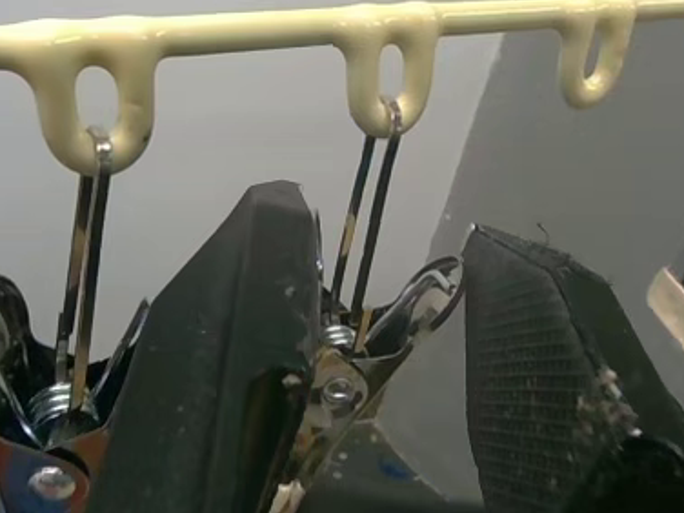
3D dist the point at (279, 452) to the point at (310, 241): 2.5 cm
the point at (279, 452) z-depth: 7.0 cm
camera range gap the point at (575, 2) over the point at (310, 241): 5.7 cm
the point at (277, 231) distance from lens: 8.4 cm
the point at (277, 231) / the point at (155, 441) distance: 3.0 cm
